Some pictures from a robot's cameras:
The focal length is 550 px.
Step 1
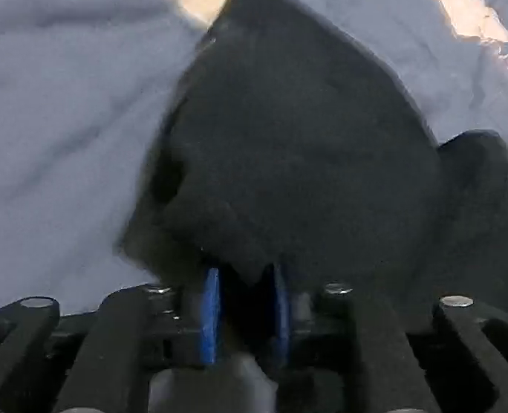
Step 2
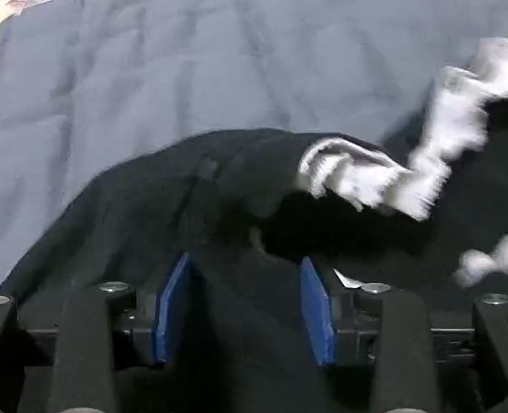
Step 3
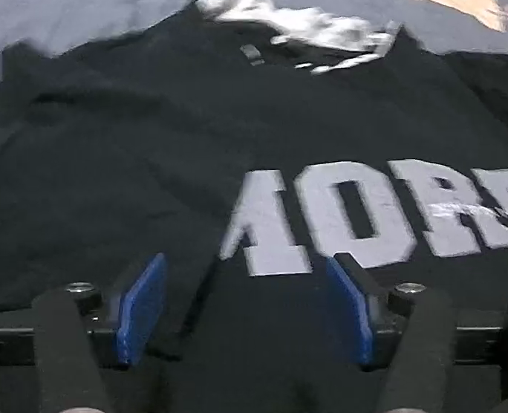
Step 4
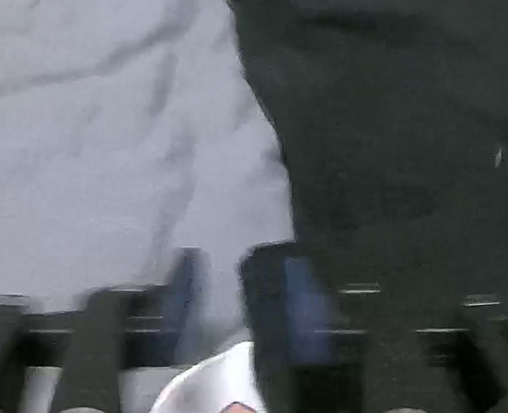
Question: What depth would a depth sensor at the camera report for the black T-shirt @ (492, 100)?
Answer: about 26.8 centimeters

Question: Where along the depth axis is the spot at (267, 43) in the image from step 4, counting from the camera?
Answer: about 27.5 centimeters

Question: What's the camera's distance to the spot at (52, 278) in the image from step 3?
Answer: about 21.6 centimeters

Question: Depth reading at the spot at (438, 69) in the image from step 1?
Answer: about 37.7 centimeters

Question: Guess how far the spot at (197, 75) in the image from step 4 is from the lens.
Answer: about 27.4 centimeters

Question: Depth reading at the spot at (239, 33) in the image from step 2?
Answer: about 30.5 centimeters

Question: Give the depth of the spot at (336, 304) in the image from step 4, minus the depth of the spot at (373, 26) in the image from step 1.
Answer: -22.6 centimeters

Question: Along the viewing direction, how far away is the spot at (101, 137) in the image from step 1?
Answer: about 16.3 centimeters

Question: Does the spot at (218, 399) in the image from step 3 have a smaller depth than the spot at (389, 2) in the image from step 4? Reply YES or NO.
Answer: YES

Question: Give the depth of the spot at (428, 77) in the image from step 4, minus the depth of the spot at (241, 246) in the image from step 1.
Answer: 12.7 centimeters

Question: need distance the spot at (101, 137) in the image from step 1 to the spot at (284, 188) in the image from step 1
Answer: about 6.1 centimeters

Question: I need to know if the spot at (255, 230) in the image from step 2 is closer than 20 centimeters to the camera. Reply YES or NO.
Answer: YES

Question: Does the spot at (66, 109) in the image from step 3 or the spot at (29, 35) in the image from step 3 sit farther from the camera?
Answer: the spot at (29, 35) in the image from step 3

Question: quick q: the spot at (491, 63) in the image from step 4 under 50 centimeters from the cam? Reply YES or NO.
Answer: YES

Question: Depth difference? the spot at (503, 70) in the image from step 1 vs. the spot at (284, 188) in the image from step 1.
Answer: about 32.4 centimeters

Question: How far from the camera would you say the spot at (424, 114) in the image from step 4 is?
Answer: about 25.9 centimeters

